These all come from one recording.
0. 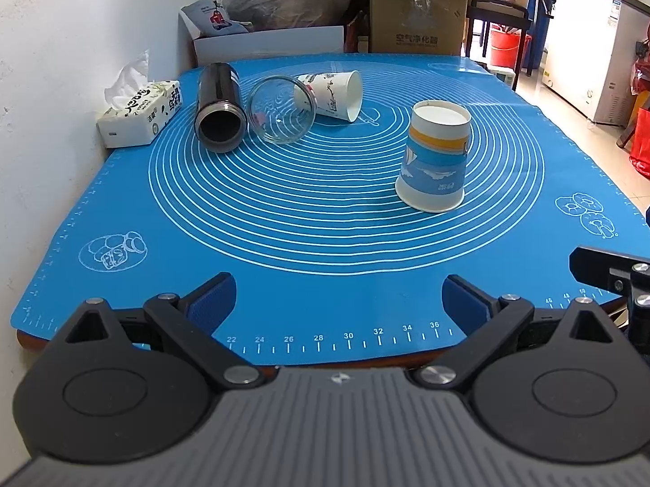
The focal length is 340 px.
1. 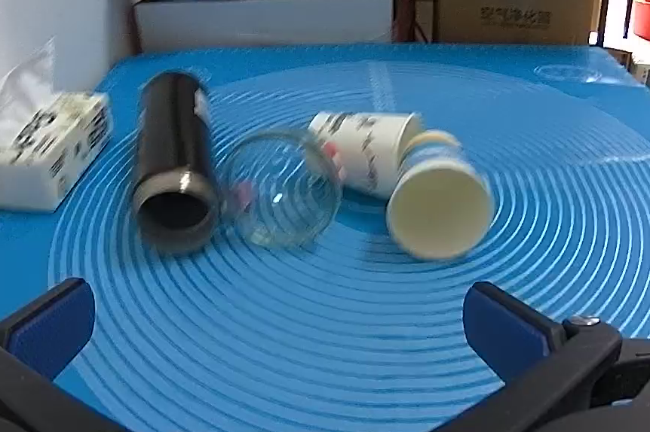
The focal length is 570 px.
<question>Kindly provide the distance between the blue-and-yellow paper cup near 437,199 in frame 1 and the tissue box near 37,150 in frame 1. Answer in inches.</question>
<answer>Roughly 12.4 inches.</answer>
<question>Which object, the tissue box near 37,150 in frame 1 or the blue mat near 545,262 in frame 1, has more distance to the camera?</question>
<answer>That's the tissue box.</answer>
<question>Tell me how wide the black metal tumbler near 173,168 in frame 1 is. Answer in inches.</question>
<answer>Close to 2.2 inches.</answer>
